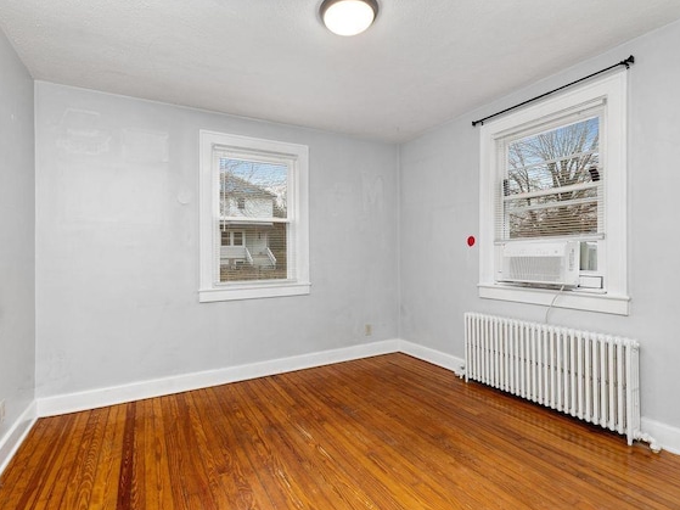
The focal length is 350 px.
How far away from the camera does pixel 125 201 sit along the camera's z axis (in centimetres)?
306

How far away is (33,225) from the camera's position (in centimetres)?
269

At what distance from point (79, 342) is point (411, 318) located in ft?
11.3

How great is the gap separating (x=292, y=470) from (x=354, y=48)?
108 inches

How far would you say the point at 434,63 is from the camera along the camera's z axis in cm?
270

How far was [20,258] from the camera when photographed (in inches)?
95.6

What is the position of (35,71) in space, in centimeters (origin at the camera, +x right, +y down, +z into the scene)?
(-231, -139, 261)

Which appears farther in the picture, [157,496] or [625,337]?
[625,337]

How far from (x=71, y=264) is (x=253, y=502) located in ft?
7.84

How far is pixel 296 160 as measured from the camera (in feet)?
13.0

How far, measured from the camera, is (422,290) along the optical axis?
430cm

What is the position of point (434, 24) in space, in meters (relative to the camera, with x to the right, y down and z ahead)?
(0.58, -1.42, 2.24)

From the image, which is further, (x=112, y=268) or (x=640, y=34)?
(x=112, y=268)

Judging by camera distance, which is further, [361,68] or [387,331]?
[387,331]

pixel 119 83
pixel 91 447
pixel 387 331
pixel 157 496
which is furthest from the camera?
pixel 387 331

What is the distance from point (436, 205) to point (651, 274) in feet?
6.76

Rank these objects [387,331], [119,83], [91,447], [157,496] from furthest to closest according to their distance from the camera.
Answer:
[387,331]
[119,83]
[91,447]
[157,496]

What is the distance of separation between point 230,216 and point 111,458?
2.22 meters

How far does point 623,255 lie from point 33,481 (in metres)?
3.97

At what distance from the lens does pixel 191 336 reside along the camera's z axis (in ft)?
11.0

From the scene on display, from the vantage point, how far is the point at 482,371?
3.40 metres

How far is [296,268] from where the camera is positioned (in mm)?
3990

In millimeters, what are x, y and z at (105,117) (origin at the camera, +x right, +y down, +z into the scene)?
(-2023, -1181, 2981)
